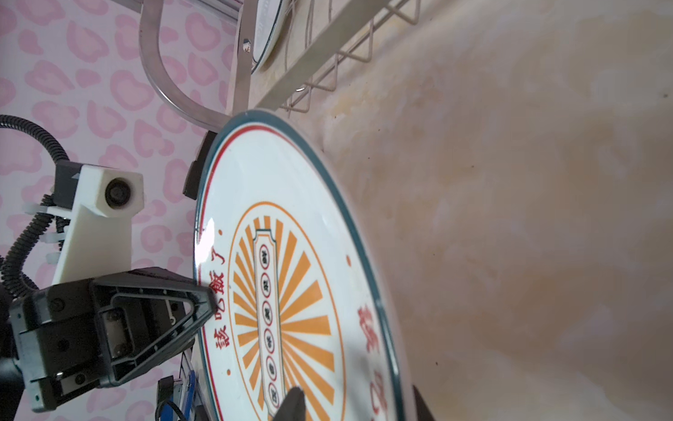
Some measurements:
camera to the spot at pixel (629, 358) distance pls
Reply in plain English. The spot at pixel (629, 358) sits 9.8 centimetres from the camera.
how far the spot at pixel (612, 27) from the spot at pixel (521, 288)
Reply in plain English. In the real scene, the spot at pixel (612, 27) and the spot at pixel (521, 288) are separated by 10.4 centimetres, point to point.
Which of these is closer to the viewer: the spot at pixel (570, 391) or the spot at pixel (521, 288)? Reply in plain English. Of the spot at pixel (570, 391) and the spot at pixel (521, 288), the one in front from the camera's view is the spot at pixel (570, 391).
Looking at this photo, what's the depth of the spot at pixel (488, 305)? Reply in plain English. Seen from the camera, the spot at pixel (488, 305) lies at a depth of 14.2 centimetres.
